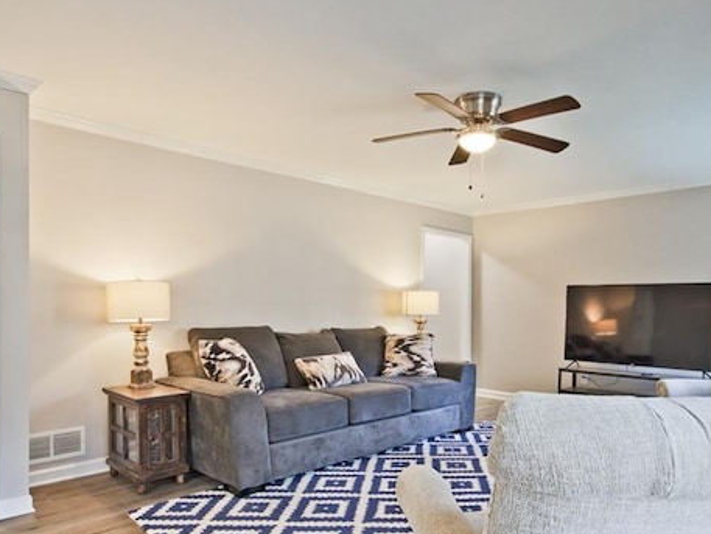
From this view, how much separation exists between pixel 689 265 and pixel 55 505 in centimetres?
545

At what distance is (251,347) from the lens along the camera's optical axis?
161 inches

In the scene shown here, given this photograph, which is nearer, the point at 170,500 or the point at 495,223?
the point at 170,500

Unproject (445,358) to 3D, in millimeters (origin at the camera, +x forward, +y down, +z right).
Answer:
(6460, 1139, 1121)

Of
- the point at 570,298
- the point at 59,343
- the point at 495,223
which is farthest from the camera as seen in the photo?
the point at 495,223

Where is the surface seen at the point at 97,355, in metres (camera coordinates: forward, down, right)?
(3.69, 0.61, -1.76)

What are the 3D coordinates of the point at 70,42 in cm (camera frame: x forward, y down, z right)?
(259, -104, -132)

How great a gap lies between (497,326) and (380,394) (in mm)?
2874

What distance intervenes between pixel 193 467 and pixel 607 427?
10.4 ft

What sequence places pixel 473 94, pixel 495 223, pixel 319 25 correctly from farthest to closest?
pixel 495 223
pixel 473 94
pixel 319 25

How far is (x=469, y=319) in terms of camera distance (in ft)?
21.5

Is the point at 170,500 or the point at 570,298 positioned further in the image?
the point at 570,298

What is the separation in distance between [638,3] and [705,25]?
0.39 m

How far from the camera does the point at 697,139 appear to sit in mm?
3696

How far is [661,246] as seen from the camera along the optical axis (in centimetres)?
514

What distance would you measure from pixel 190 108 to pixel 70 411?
212cm

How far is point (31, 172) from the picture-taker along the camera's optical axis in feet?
11.4

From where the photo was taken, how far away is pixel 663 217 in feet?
16.9

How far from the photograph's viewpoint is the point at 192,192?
13.8ft

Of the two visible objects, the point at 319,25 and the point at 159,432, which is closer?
the point at 319,25

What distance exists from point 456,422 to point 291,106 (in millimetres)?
2963

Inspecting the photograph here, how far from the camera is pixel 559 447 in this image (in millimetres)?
790

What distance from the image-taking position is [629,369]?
5.12 m
